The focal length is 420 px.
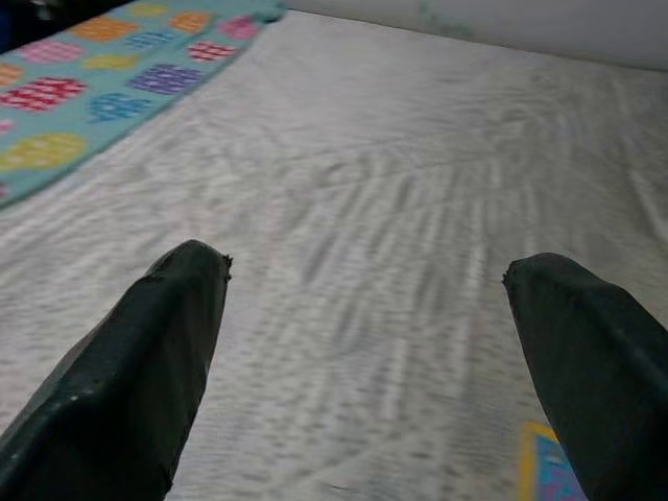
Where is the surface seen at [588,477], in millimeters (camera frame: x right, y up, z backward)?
(44, -40, -74)

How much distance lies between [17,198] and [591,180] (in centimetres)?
93.7

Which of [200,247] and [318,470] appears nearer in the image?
[200,247]

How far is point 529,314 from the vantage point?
0.096 meters

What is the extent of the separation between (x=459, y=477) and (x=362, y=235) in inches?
12.84

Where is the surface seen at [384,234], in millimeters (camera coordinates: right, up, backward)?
(74, 18, -614)

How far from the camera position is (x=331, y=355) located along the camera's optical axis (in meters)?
0.468

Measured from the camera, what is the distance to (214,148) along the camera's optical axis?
759mm

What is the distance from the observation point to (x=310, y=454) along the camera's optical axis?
393mm

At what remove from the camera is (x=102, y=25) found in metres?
1.149

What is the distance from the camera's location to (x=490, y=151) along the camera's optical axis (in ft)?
2.603

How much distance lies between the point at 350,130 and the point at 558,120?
45.6 centimetres

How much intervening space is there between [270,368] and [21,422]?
0.417 m

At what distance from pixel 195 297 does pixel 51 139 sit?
84.9 cm

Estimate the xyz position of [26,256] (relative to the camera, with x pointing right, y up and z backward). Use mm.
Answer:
(-402, -13, -558)

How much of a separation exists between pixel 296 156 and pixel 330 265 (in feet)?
0.886

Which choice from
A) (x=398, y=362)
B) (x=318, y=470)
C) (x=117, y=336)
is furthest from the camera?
(x=398, y=362)

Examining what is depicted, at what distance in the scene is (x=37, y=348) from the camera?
18.13 inches

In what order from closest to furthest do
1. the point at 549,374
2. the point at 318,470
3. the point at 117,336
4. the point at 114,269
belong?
1. the point at 117,336
2. the point at 549,374
3. the point at 318,470
4. the point at 114,269

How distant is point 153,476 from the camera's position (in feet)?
0.215

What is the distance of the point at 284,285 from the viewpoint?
0.535m

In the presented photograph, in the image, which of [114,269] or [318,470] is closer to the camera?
[318,470]
